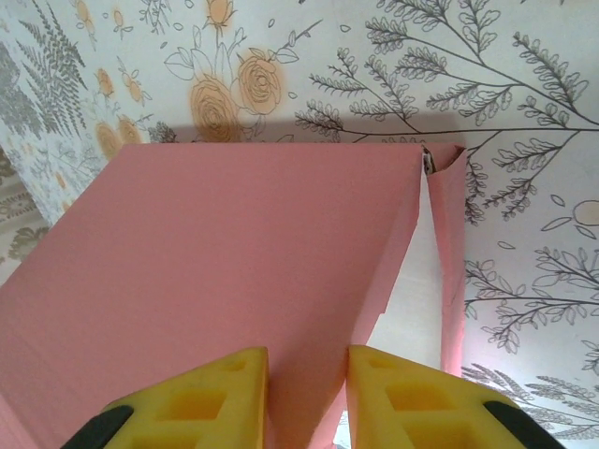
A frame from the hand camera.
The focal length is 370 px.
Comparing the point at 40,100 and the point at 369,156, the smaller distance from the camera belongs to the point at 369,156.
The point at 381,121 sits 14.1 centimetres from the camera.
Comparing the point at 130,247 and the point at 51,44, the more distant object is the point at 51,44.
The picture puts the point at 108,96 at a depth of 26.5 centimetres.
